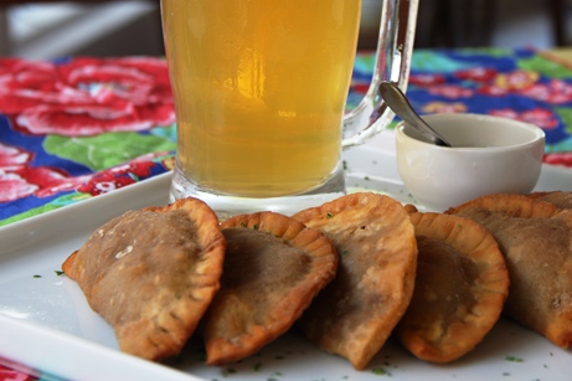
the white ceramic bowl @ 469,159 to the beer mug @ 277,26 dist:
97 millimeters.
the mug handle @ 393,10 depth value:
705 millimeters.
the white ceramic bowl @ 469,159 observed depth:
642 millimeters.
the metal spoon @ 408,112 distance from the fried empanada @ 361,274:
157 millimeters.
